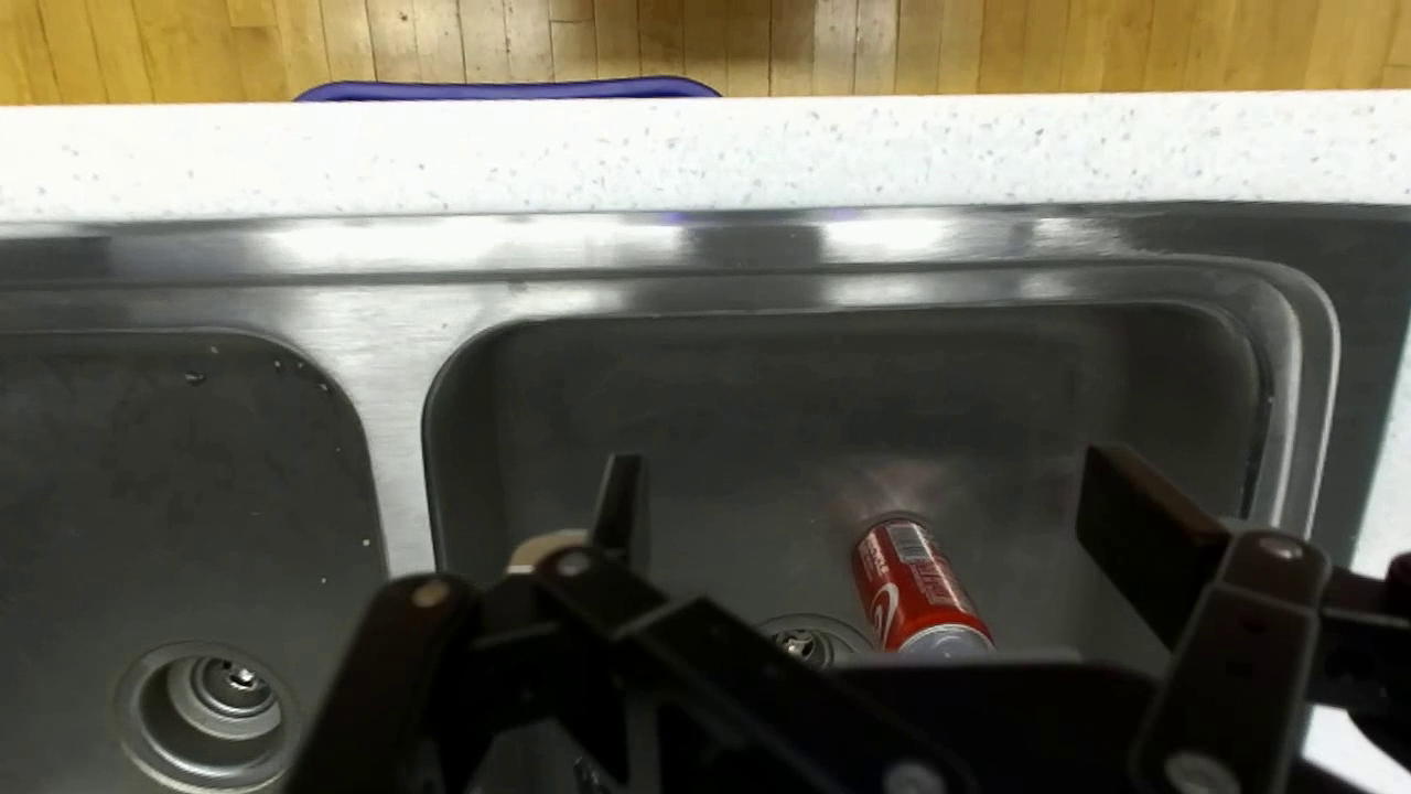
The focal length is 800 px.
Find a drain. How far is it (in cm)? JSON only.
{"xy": [207, 726], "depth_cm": 54.3}
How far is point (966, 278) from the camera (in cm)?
31.7
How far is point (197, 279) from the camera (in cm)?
29.8
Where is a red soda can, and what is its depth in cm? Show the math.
Pixel: (923, 619)
Opposite edges: (870, 624), (953, 575)
Size in the image = sqrt((953 - 870)^2 + (624 - 575)^2) = 96 px
Actual size: about 5.2 cm
Distance = focal length * actual size / size in the image = 800 * 5.2 / 96 = 43.3 cm
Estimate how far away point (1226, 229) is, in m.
0.311
